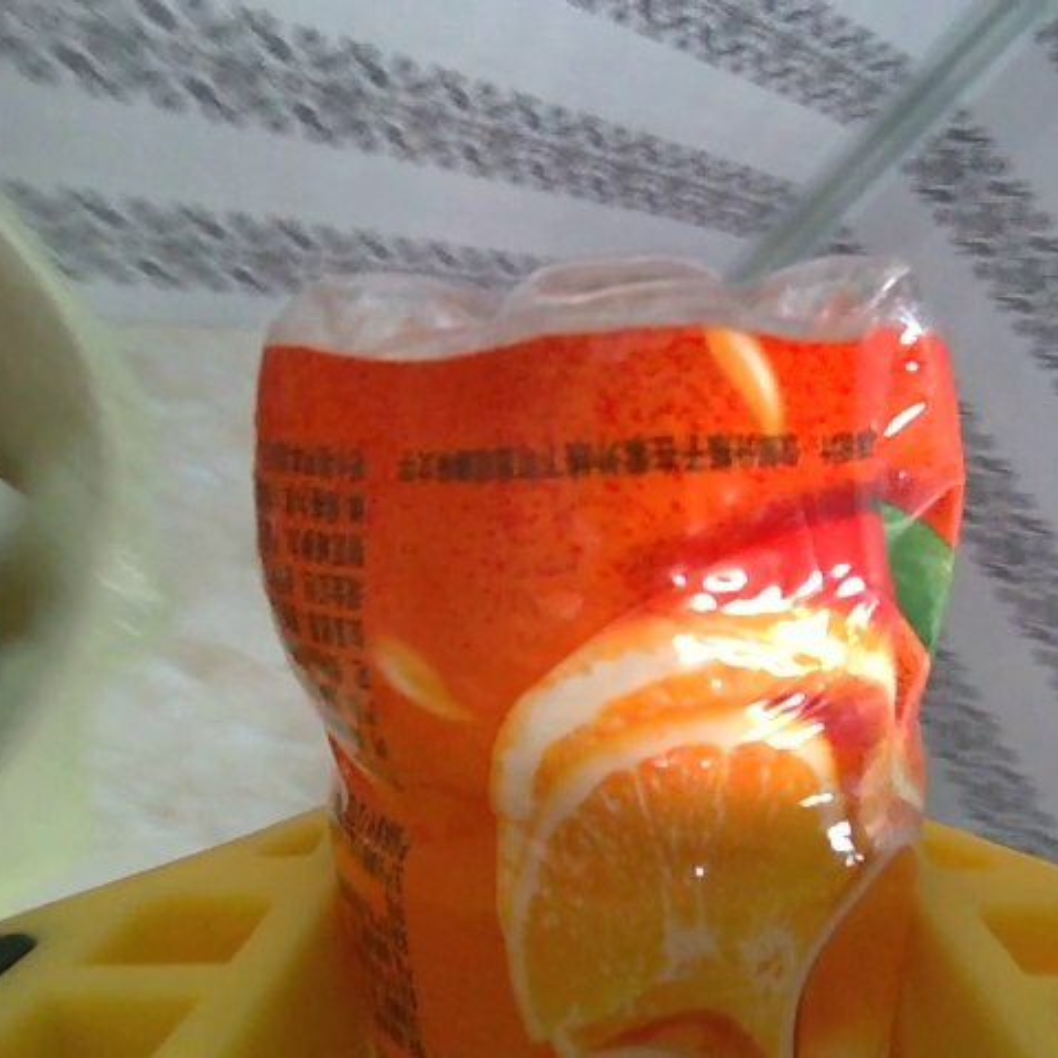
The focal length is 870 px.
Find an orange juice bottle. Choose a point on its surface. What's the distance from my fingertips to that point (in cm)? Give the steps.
Where the fingertips would meet: pixel (629, 852), depth ~ 9.4 cm
Orange juice bottle: pixel (609, 523), depth ~ 6.0 cm
Ahead = object depth - fingertip depth = 6.0 - 9.4 = -3.4 cm
Right of the fingertips ~ -0.2 cm
Down from the fingertips ~ -3.5 cm
Straight-line distance = sqrt(ahead**2 + right**2 + down**2) = sqrt((-3.4)**2 + (-0.2)**2 + (-3.5)**2) = 4.9 cm
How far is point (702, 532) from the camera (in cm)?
6.1
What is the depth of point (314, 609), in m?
0.065
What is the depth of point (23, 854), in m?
0.401
